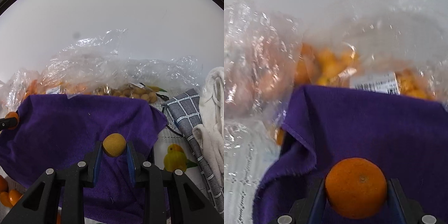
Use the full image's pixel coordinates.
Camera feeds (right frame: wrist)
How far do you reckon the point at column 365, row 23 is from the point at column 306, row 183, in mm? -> 200 millimeters
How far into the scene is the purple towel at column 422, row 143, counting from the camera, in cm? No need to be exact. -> 20 centimeters
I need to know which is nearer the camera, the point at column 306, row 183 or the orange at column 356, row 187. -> the orange at column 356, row 187
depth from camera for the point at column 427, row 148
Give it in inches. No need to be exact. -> 8 inches
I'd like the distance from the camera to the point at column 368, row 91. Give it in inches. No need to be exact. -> 8 inches
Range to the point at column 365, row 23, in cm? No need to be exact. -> 23 centimeters
